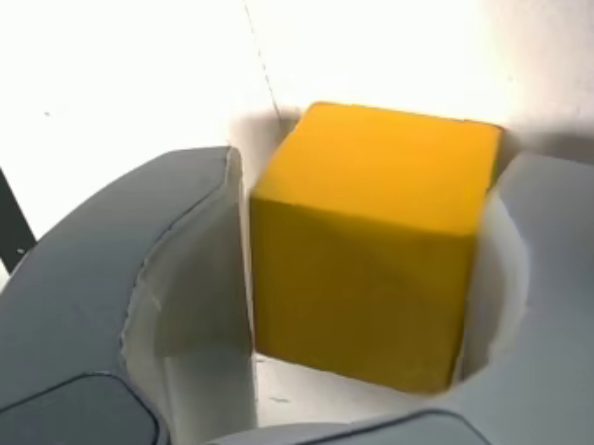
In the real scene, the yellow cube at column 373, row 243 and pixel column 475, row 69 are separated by 47 millimetres, point to point.
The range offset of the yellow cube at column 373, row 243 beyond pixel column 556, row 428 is 51 millimetres.
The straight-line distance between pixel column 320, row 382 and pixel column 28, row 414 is 142 millimetres.
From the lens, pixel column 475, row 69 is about 138 millimetres away.
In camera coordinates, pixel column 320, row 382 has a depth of 205 millimetres.
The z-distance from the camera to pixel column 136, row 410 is 70 millimetres.
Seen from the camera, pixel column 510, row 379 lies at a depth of 67 millimetres.
